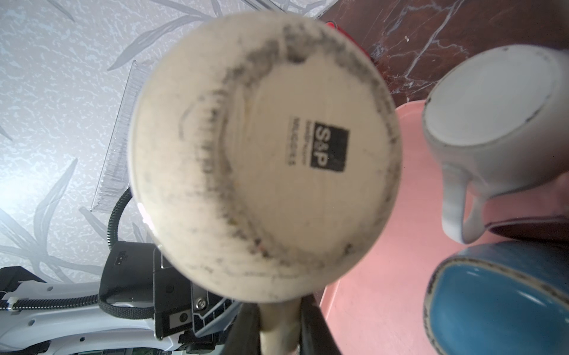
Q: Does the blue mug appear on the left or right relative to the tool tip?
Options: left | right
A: right
